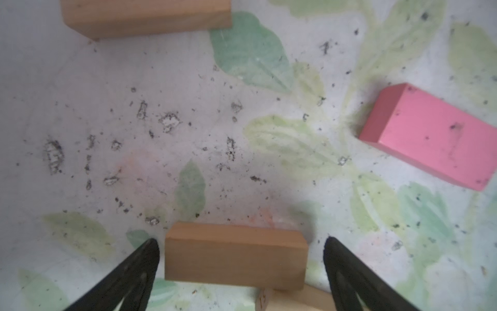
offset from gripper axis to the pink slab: Right by 8 cm and up by 6 cm
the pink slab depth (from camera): 8 cm
